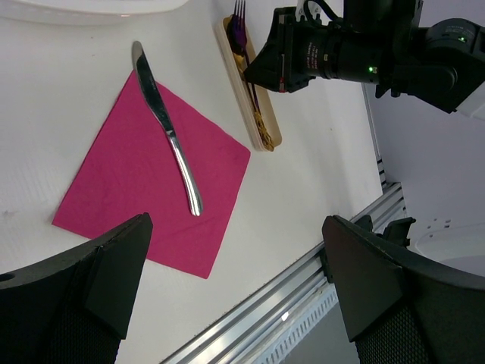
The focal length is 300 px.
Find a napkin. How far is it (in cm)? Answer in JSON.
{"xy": [129, 176], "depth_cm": 33.7}
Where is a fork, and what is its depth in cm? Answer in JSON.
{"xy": [238, 22], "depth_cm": 42.1}
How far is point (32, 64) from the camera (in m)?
0.284
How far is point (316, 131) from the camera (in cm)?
58.0
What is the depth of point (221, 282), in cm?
41.5
